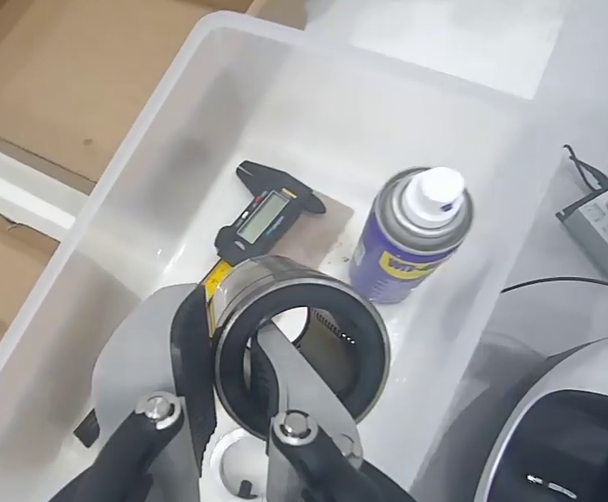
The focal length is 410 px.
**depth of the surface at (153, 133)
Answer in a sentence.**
The depth of the surface at (153, 133) is 22.5 cm.

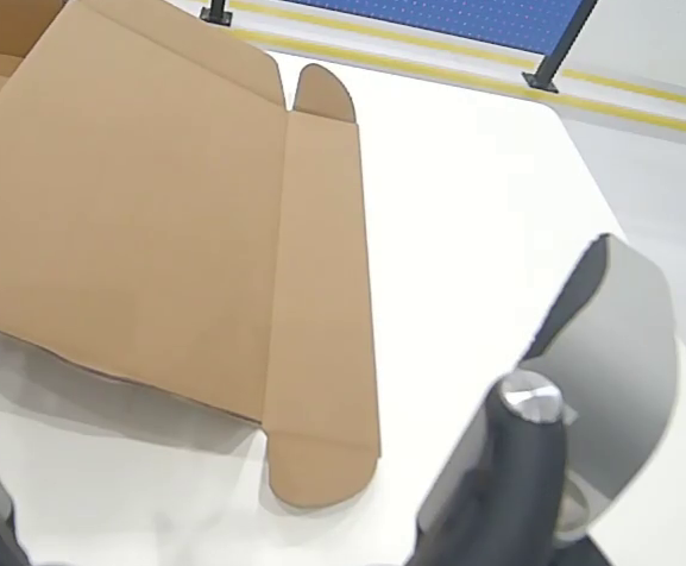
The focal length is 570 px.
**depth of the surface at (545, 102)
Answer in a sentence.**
The depth of the surface at (545, 102) is 255.9 cm.

